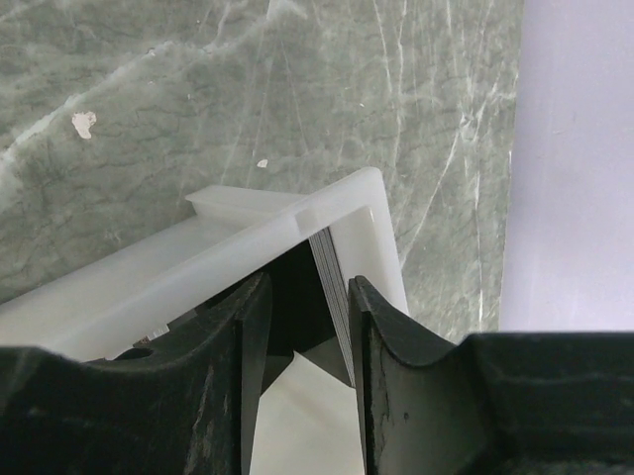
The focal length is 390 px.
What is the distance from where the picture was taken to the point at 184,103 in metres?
0.16

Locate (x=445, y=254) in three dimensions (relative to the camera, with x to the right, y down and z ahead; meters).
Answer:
(0.096, 0.016, 0.310)

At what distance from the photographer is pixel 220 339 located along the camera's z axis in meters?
0.09

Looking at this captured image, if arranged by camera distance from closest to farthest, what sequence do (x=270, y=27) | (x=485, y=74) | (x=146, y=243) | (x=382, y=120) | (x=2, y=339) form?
(x=2, y=339), (x=146, y=243), (x=270, y=27), (x=382, y=120), (x=485, y=74)

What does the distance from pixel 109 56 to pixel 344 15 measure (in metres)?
0.12

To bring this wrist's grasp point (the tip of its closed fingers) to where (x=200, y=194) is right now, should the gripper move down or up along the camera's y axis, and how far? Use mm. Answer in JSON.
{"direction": "up", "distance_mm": 34}

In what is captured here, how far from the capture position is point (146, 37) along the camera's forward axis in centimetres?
15.0

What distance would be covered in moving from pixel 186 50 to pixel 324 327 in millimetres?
135

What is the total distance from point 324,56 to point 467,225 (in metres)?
0.19

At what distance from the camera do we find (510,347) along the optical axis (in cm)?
3.3

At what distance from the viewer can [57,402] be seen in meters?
0.04

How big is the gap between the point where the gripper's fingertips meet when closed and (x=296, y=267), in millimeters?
27

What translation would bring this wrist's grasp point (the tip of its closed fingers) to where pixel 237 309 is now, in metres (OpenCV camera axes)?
(-0.021, 0.004, -0.043)

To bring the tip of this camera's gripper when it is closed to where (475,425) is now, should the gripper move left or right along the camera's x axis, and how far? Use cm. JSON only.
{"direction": "right", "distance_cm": 1.8}

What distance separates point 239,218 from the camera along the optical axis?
0.14 m

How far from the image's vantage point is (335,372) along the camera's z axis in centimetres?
19.4

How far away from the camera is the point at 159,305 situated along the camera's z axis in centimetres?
9.3

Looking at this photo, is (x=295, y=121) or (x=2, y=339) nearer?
(x=2, y=339)

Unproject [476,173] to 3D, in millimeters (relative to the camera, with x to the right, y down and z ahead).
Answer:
(127, -51, 323)

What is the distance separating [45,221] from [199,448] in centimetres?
11.1

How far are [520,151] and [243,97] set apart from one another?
0.34 metres

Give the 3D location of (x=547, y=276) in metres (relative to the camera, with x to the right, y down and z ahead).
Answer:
(0.235, 0.044, 0.407)

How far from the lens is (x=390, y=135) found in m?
0.25

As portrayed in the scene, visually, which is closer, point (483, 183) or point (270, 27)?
point (270, 27)

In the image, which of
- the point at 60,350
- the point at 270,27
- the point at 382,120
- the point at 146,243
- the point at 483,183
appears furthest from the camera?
the point at 483,183

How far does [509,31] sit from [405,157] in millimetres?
168

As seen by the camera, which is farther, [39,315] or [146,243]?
[146,243]
